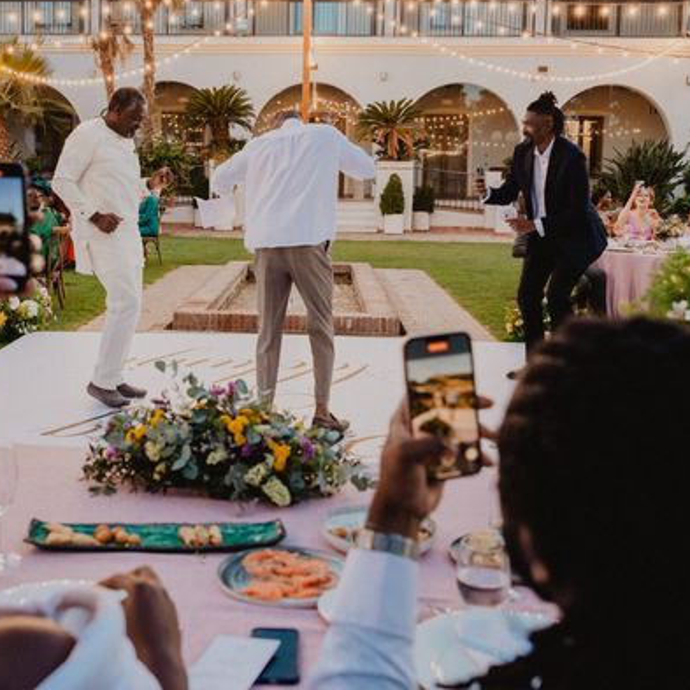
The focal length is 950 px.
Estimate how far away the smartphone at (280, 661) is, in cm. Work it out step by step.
Edges: (275, 627), (275, 685)
Physical size across the line of sight ≈ 9.9 cm
Size in the image = 685 - 627 = 58 px
Depth = focal length * physical size / size in the image = 950 * 9.9 / 58 = 162.2 cm
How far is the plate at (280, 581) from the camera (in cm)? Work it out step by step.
Edges: (217, 572), (337, 580)
Physical size across the line of sight ≈ 24.6 cm
Size in the image = sqrt((337 - 217)^2 + (580 - 572)^2) = 120 px
Depth = focal length * physical size / size in the image = 950 * 24.6 / 120 = 194.8 cm
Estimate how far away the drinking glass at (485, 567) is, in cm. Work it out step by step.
Edges: (482, 529), (482, 605)
Physical size across the line of sight ≈ 13.2 cm
Size in the image = 605 - 529 = 76 px
Depth = focal length * physical size / size in the image = 950 * 13.2 / 76 = 165.0 cm
